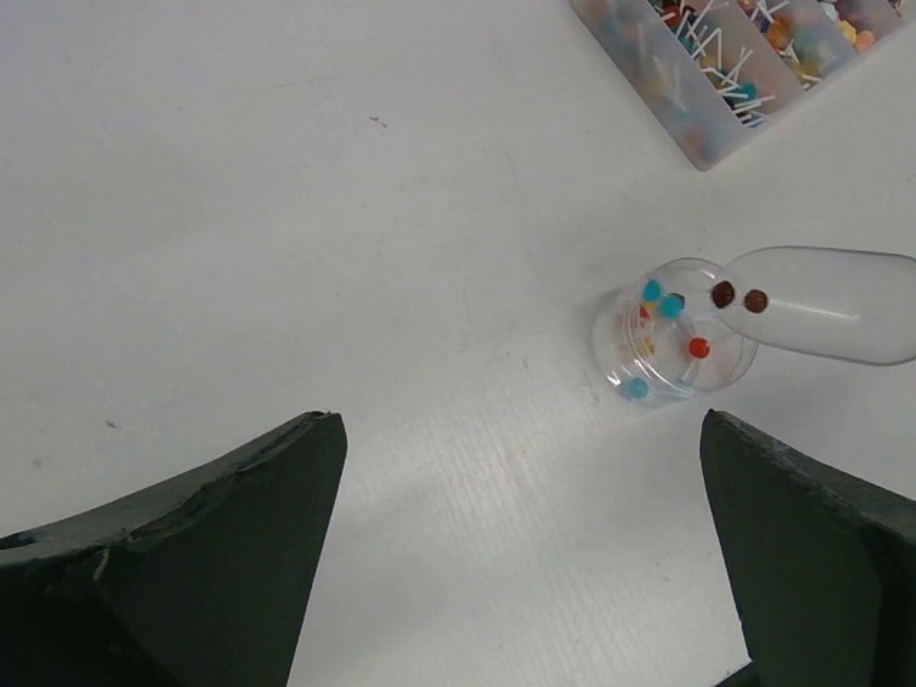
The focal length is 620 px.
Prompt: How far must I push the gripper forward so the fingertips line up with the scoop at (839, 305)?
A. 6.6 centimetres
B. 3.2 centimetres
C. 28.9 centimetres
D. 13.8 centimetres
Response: D

